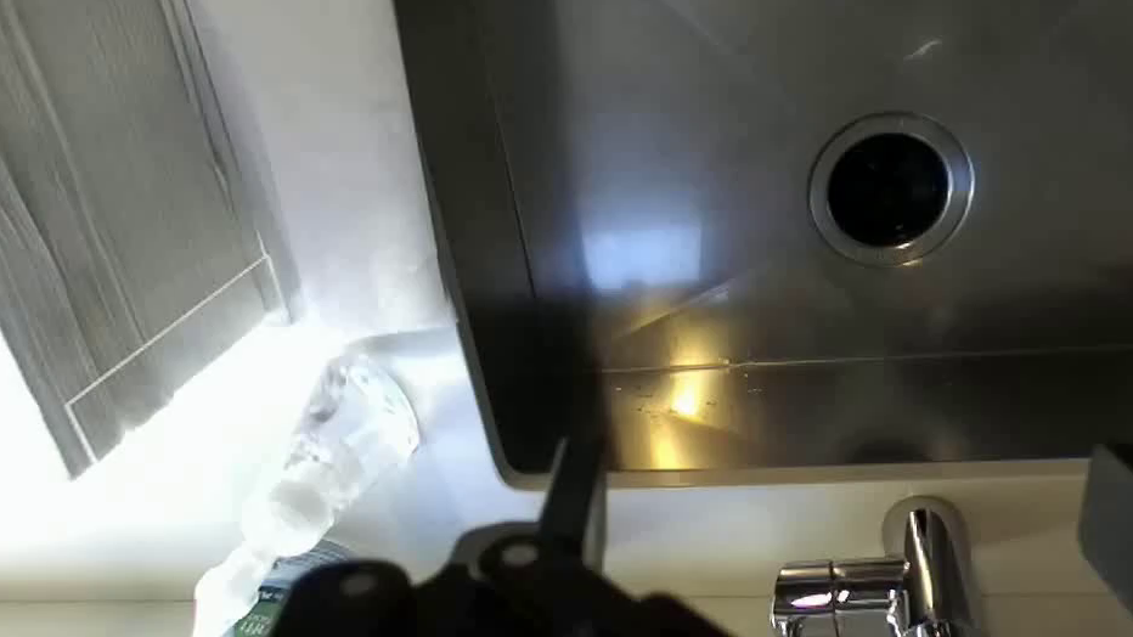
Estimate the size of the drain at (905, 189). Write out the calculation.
True span ≈ 11.7 cm
Opposite edges: (810, 189), (970, 189)
Span in the image = 970 - 810 = 160 px
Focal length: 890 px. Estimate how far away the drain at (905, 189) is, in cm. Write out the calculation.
Distance = focal length · true span / span in the image = 890 · 11.7 / 160 = 65.1 cm
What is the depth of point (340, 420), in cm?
53.0
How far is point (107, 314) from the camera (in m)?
0.430
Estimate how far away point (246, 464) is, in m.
0.631
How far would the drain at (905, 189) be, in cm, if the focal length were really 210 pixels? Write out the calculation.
Distance = focal length · true span / span in the image = 210 · 11.7 / 160 = 15.4 cm
